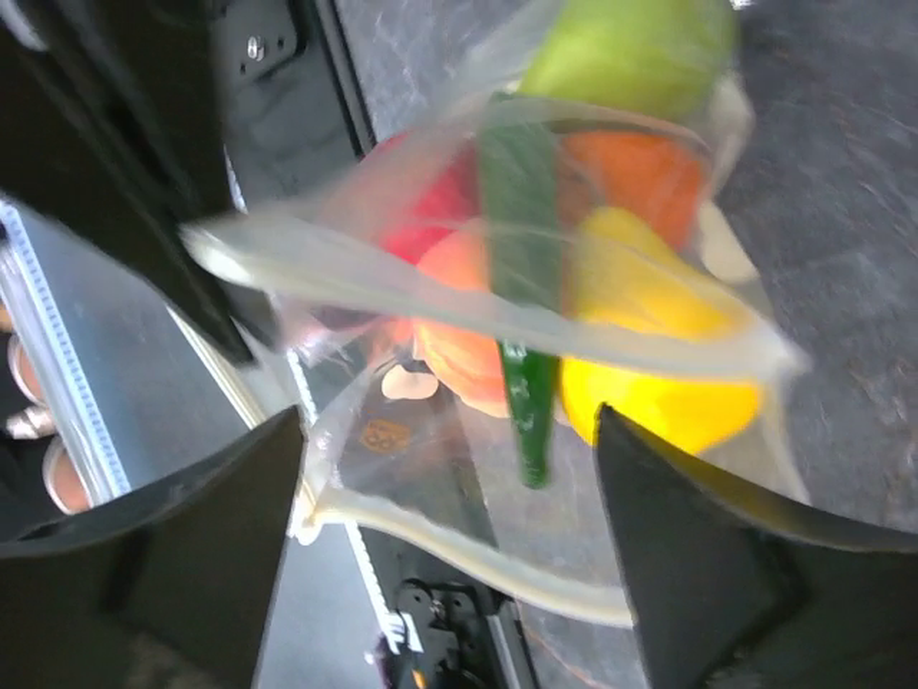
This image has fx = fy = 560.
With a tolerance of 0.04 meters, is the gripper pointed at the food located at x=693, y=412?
Nope.
